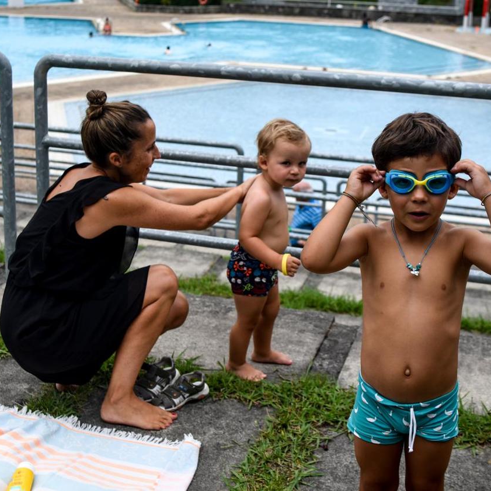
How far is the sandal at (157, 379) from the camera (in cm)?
351.2
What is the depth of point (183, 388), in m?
3.44
